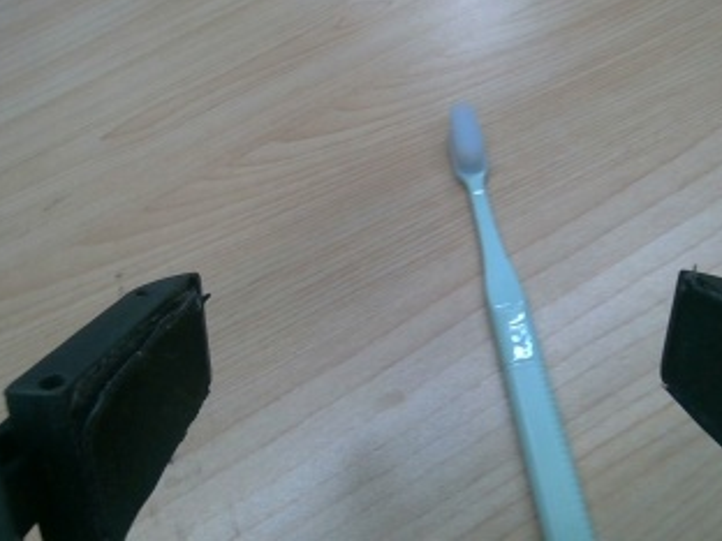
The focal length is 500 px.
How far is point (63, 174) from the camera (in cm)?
23.4
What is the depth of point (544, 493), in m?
0.136
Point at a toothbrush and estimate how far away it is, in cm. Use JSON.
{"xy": [561, 512], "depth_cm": 13.4}
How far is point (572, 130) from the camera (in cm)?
19.8
